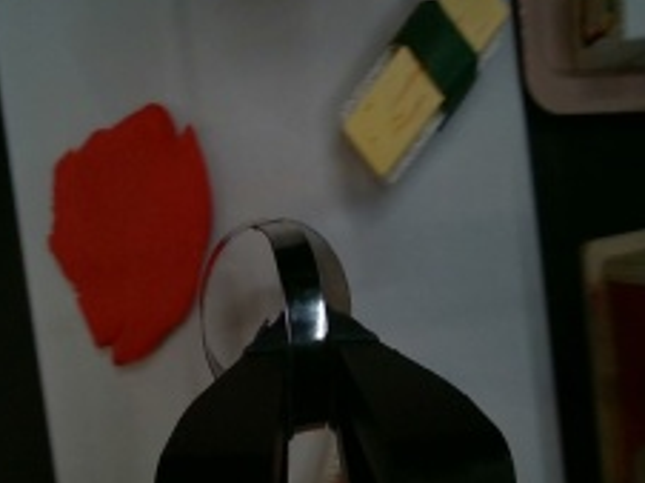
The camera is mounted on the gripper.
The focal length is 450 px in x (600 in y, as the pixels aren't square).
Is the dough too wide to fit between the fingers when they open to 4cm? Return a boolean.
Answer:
true
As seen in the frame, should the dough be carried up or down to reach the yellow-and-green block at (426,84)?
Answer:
up
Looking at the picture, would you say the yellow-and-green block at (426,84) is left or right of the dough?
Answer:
right
